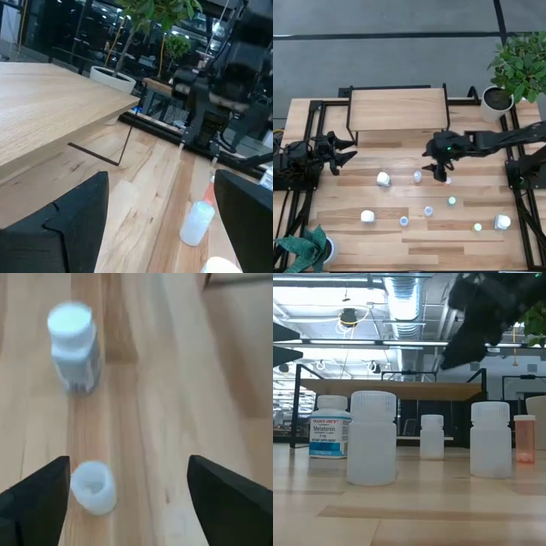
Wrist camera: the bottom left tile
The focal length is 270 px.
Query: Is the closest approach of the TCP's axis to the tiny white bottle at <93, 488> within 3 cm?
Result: no
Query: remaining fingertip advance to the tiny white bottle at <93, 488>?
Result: 7.0 cm
